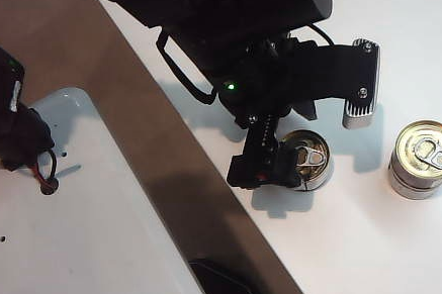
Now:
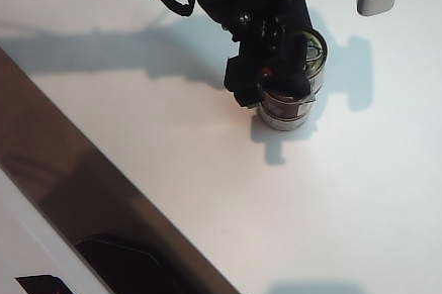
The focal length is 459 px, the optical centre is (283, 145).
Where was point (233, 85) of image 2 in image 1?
moved
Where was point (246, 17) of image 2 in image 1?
moved
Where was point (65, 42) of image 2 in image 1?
hidden
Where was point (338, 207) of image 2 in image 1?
out of view
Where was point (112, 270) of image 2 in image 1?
out of view
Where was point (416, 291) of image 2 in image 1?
out of view
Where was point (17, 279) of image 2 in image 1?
out of view
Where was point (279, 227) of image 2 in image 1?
out of view
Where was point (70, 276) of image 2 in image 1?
out of view
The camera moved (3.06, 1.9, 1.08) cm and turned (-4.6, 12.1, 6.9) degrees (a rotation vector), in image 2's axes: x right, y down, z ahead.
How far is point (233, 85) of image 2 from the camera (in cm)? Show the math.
Match in image 1: it moved, so can't triangulate
Depth by eye ≈ 30.1 cm
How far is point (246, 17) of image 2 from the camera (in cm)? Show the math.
Match in image 1: it moved, so can't triangulate
Depth by eye ≈ 29.0 cm
